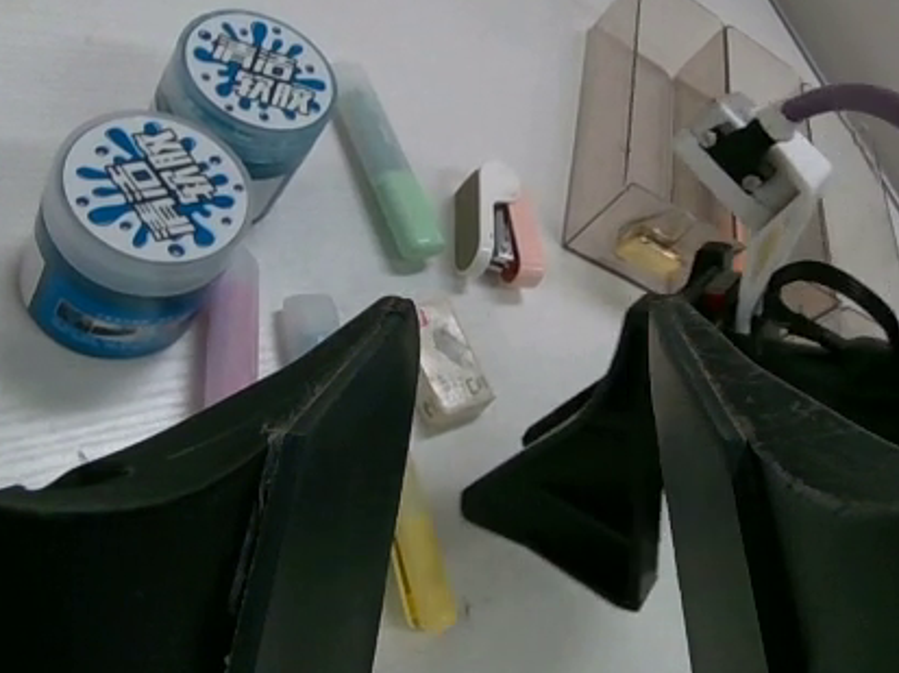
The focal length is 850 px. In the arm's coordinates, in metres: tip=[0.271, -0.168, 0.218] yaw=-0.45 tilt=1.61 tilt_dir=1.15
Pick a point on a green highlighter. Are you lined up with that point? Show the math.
Green highlighter: at (408, 207)
Spot straight below the gripper: (199, 619)
Offset right in the picture ≈ 0.042 m
Offset up in the picture ≈ 0.190 m
Picture right, in the arm's axes = (cos(yaw), sin(yaw)) = (cos(-0.45), sin(-0.45)) = (0.900, -0.435)
Picture up, in the arm's axes = (-sin(yaw), cos(yaw)) = (0.435, 0.900)
Move = offset right × picture right + offset up × picture up = 0.042 × (0.900, -0.435) + 0.190 × (0.435, 0.900) = (0.120, 0.153) m
New position = tip + move = (0.271, -0.168) + (0.120, 0.153) = (0.391, -0.015) m
Length of the move = √(0.120² + 0.153²) = 0.194 m
Lined up (within 0.02 m)? 0.194 ≥ 0.02, so no
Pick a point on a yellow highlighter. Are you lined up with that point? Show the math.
Yellow highlighter: at (416, 556)
Spot straight below the gripper: (199, 619)
Offset right in the picture ≈ 0.070 m
Offset up in the picture ≈ 0.032 m
Picture right, in the arm's axes = (cos(yaw), sin(yaw)) = (cos(-0.45), sin(-0.45)) = (0.900, -0.435)
Picture up, in the arm's axes = (-sin(yaw), cos(yaw)) = (0.435, 0.900)
Move = offset right × picture right + offset up × picture up = 0.070 × (0.900, -0.435) + 0.032 × (0.435, 0.900) = (0.077, -0.002) m
New position = tip + move = (0.271, -0.168) + (0.077, -0.002) = (0.348, -0.170) m
Length of the move = √(0.077² + (-0.002)²) = 0.077 m
Lined up (within 0.02 m)? 0.077 ≥ 0.02, so no
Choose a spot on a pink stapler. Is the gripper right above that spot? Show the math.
Pink stapler: at (499, 240)
Spot straight below the gripper: (199, 619)
Offset right in the picture ≈ 0.091 m
Offset up in the picture ≈ 0.191 m
Picture right, in the arm's axes = (cos(yaw), sin(yaw)) = (cos(-0.45), sin(-0.45)) = (0.900, -0.435)
Picture up, in the arm's axes = (-sin(yaw), cos(yaw)) = (0.435, 0.900)
Move = offset right × picture right + offset up × picture up = 0.091 × (0.900, -0.435) + 0.191 × (0.435, 0.900) = (0.165, 0.132) m
New position = tip + move = (0.271, -0.168) + (0.165, 0.132) = (0.436, -0.036) m
Length of the move = √(0.165² + 0.132²) = 0.211 m
Lined up (within 0.02 m)? 0.211 ≥ 0.02, so no
